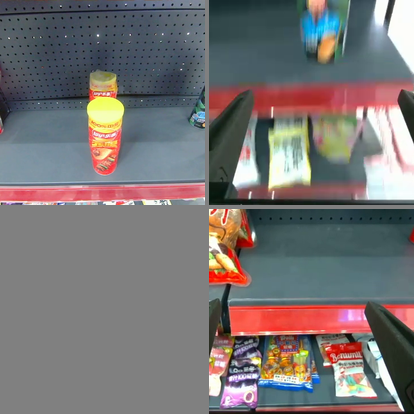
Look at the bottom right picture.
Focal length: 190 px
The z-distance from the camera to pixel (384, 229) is 42.5 cm.
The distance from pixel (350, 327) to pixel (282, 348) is 30.7 cm.
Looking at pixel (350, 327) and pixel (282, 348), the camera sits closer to pixel (350, 327).
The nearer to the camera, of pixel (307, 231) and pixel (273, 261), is pixel (273, 261).
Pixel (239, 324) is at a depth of 21.6 cm.
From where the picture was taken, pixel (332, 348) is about 54.8 cm away.
